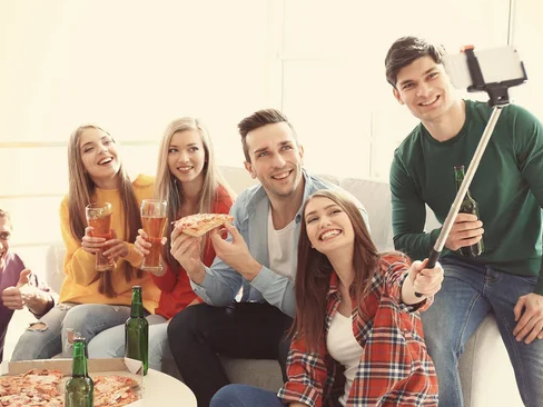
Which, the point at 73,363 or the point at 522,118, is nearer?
the point at 73,363

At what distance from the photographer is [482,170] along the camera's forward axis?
2.48 metres

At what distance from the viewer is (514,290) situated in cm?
247

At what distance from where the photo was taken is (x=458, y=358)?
2.49m

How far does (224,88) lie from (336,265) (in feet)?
11.2

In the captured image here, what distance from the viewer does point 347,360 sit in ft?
7.63

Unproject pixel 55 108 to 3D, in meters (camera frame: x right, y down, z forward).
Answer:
(-1.36, -0.60, 5.00)

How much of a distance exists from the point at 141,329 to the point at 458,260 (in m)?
1.04

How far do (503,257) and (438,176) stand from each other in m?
0.32

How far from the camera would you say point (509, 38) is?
12.1 ft

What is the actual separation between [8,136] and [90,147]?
1990 mm

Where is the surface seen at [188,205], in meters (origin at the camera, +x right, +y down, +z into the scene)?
(-0.32, 0.01, 3.10)

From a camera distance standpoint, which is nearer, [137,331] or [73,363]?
[73,363]

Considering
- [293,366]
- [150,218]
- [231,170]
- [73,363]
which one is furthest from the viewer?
[231,170]

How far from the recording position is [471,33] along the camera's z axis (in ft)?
13.2

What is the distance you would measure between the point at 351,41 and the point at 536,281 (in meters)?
2.88

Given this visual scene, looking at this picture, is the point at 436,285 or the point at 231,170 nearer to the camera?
the point at 436,285

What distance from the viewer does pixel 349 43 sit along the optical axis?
504 cm

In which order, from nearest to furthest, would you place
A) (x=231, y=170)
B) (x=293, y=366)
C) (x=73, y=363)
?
(x=73, y=363), (x=293, y=366), (x=231, y=170)

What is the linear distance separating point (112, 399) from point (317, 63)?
3.61 m

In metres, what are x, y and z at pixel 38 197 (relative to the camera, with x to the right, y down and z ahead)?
(-1.47, -0.04, 5.02)

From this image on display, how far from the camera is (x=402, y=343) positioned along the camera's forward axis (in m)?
2.17

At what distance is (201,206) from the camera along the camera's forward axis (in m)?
3.01
